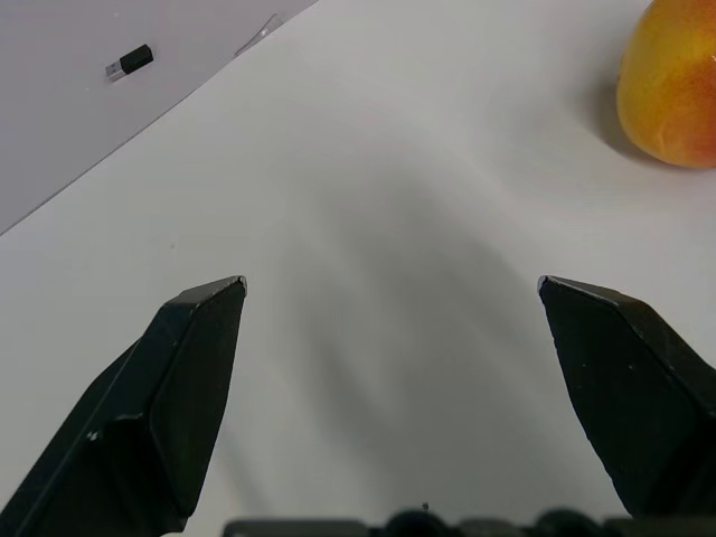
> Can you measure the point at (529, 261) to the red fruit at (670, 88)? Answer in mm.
77 mm.
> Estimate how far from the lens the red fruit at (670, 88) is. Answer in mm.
153 mm.
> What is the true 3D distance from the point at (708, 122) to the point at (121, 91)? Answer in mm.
339 mm.
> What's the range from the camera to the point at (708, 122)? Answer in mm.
154 mm.
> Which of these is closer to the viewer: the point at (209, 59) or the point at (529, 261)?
The point at (529, 261).
